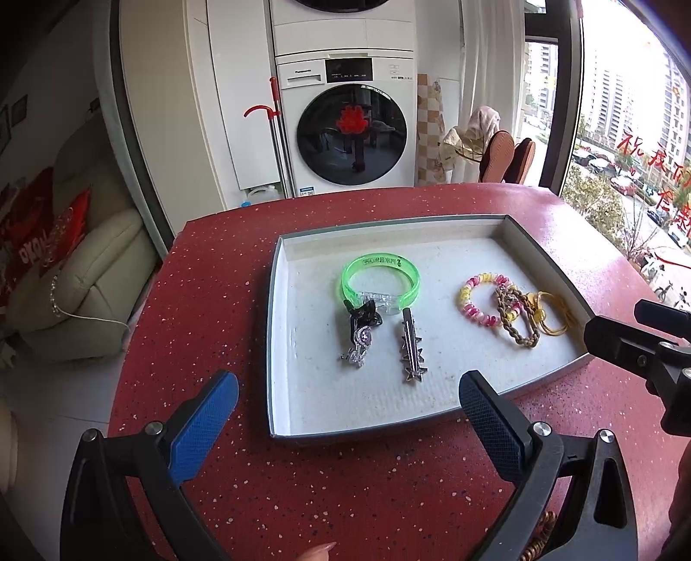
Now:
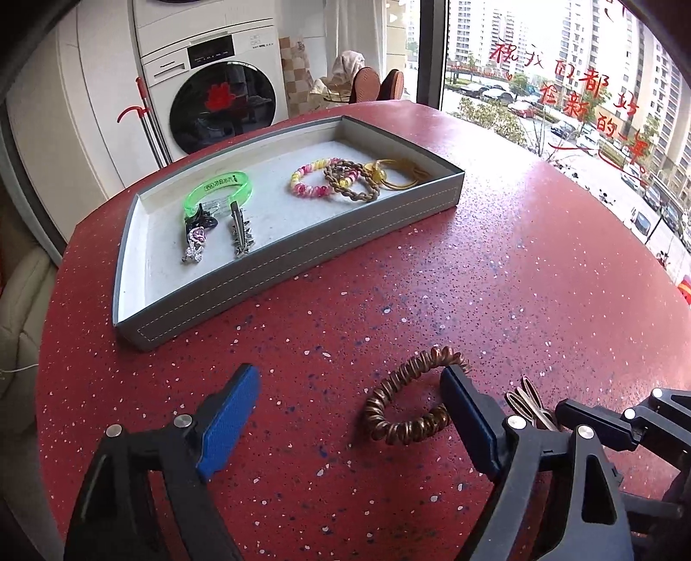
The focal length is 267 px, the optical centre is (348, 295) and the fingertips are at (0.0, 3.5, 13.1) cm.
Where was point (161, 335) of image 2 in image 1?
[314, 443]
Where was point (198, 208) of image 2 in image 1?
[365, 300]
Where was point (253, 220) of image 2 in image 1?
[422, 336]
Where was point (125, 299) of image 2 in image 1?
[274, 392]
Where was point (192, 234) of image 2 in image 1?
[359, 335]
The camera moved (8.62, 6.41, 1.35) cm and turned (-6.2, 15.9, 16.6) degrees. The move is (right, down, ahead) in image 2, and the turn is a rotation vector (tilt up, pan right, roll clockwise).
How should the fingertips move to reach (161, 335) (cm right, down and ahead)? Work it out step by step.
Same point in image 1: (314, 443)
Lens distortion: too large to triangulate
Depth by eye ≈ 14.3 cm
Right of the camera ≈ -12.3 cm
Down from the camera ≈ 2.6 cm
From the fingertips = (right, down, depth) - fingertips = (-12.3, 2.6, 14.3) - (0.0, 3.5, 13.1) = (-12.3, -0.9, 1.2) cm
If I closed now, would that point be between the fingertips? no
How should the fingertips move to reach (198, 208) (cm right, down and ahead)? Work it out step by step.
Same point in image 1: (365, 300)
Lens distortion: too large to triangulate
Depth by eye ≈ 21.3 cm
Right of the camera ≈ -14.2 cm
Down from the camera ≈ -8.2 cm
From the fingertips = (right, down, depth) - fingertips = (-14.2, -8.2, 21.3) - (0.0, 3.5, 13.1) = (-14.2, -11.7, 8.2) cm
If I closed now, would that point be between the fingertips? no
